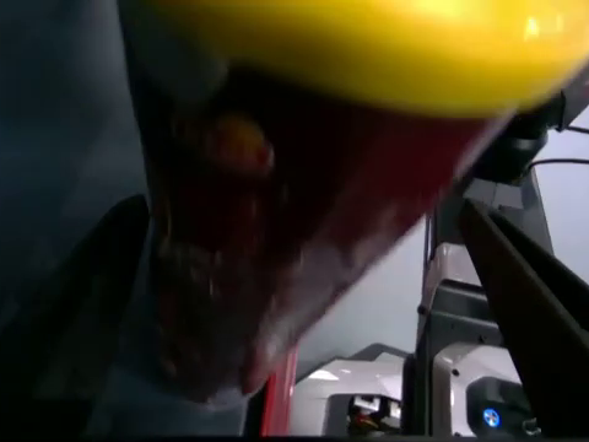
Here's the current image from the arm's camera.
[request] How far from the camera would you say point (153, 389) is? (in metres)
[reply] About 0.193 metres
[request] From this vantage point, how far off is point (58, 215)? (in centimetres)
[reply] About 23.0 centimetres
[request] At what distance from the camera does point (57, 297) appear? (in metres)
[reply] About 0.081 metres
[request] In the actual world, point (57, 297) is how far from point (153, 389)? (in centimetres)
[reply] About 13.3 centimetres
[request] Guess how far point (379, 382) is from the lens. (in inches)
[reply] About 41.5 inches
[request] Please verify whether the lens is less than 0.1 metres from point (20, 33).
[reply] No
